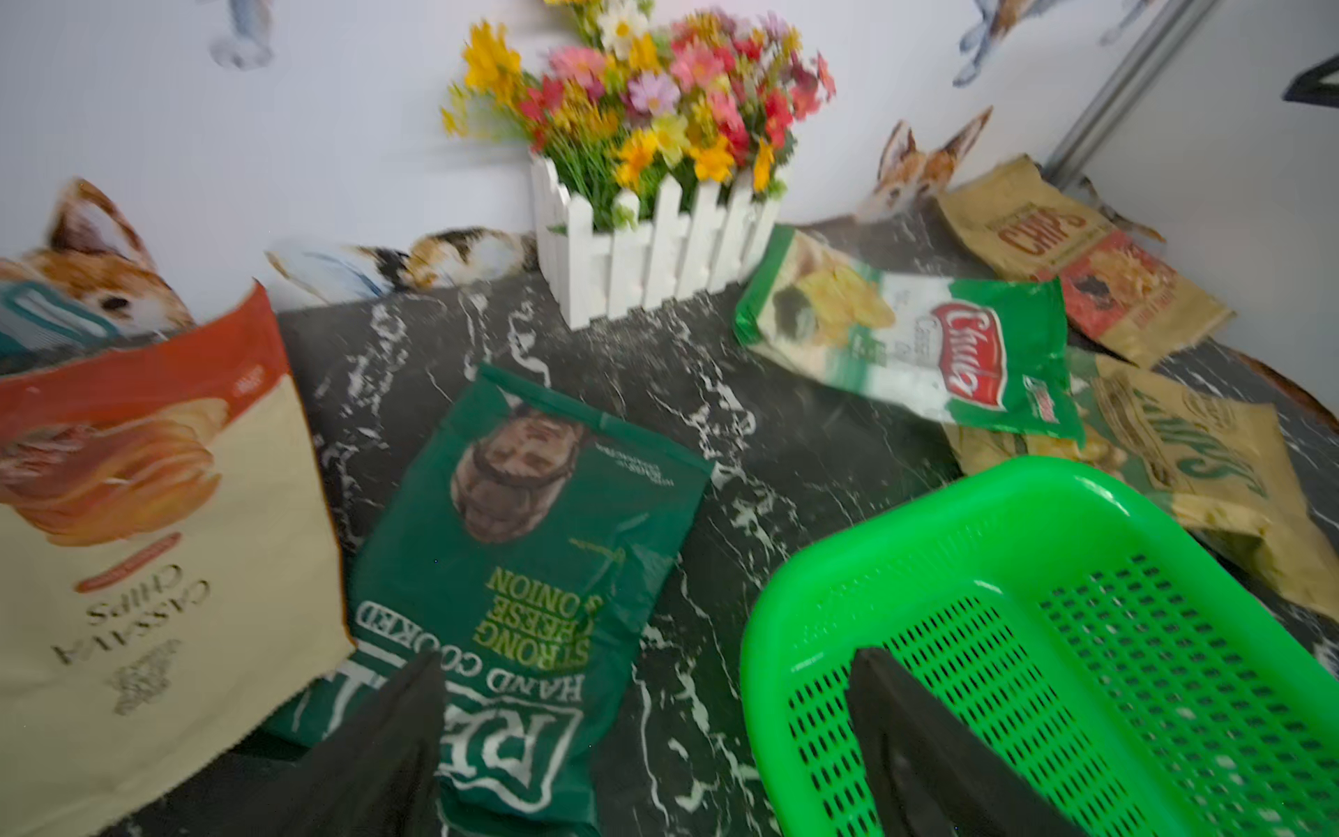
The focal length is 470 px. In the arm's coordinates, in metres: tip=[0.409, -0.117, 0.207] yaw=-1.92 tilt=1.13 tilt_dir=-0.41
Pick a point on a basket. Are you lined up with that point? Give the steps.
Basket: at (1043, 597)
Spot straight below the gripper: (607, 751)
Error right in the picture ~ 0.279 m
Error up in the picture ~ 0.078 m
Picture right, in the arm's axes = (cos(yaw), sin(yaw)) = (cos(-1.92), sin(-1.92)) = (-0.342, -0.940)
Picture up, in the arm's axes = (-sin(yaw), cos(yaw)) = (0.940, -0.342)
Move = error right * picture right + error up * picture up = 0.279 * (-0.342, -0.940) + 0.078 * (0.940, -0.342) = (-0.022, -0.289) m
New position = tip + move = (0.409, -0.117) + (-0.022, -0.289) = (0.387, -0.406) m
Distance to move = sqrt((-0.022)**2 + (-0.289)**2) = 0.290 m
Lined up (within 0.02 m)? 0.290 >= 0.02, so no
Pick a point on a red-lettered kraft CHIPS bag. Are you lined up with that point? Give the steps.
Red-lettered kraft CHIPS bag: at (174, 602)
Spot straight below the gripper: (607, 751)
Error right in the picture ~ -0.239 m
Error up in the picture ~ 0.060 m
Picture right, in the arm's axes = (cos(yaw), sin(yaw)) = (cos(-1.92), sin(-1.92)) = (-0.342, -0.940)
Picture up, in the arm's axes = (-sin(yaw), cos(yaw)) = (0.940, -0.342)
Move = error right * picture right + error up * picture up = -0.239 * (-0.342, -0.940) + 0.060 * (0.940, -0.342) = (0.138, 0.204) m
New position = tip + move = (0.409, -0.117) + (0.138, 0.204) = (0.547, 0.087) m
Distance to move = sqrt(0.138**2 + 0.204**2) = 0.246 m
Lined up (within 0.02 m)? 0.246 >= 0.02, so no
